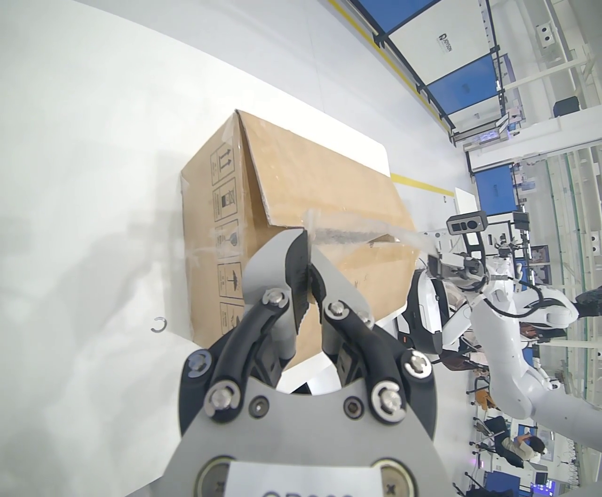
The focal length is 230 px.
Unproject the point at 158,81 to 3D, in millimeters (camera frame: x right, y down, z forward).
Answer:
(-208, -233, 297)

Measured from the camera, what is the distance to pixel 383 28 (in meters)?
2.364

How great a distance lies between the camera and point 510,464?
11.560ft

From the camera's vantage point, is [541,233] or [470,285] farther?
[541,233]

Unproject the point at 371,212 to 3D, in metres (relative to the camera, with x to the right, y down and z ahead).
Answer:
(0.087, -0.048, 0.301)

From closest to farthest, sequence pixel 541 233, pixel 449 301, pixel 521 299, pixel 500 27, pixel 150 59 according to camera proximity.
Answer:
pixel 150 59 < pixel 521 299 < pixel 449 301 < pixel 500 27 < pixel 541 233

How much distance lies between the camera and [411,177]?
2824mm

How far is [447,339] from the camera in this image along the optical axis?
1846mm

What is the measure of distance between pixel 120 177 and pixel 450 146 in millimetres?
5718

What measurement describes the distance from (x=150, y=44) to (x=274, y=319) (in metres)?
0.429

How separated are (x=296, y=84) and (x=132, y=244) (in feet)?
5.378

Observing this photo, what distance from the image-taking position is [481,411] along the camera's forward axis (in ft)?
13.203

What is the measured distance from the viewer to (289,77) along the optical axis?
1432 millimetres

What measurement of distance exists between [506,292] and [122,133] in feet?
2.296

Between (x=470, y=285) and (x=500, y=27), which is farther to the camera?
(x=500, y=27)

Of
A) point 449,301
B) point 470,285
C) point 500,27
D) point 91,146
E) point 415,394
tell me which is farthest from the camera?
point 500,27

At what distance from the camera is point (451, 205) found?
13.676ft

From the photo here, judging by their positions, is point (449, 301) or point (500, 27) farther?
point (500, 27)

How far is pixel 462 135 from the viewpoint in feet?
15.490

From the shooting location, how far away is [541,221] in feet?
15.480

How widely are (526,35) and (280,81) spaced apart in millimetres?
5017

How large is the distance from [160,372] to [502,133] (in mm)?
6806

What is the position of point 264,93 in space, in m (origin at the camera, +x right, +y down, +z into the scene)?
(-0.084, -0.302, 0.428)
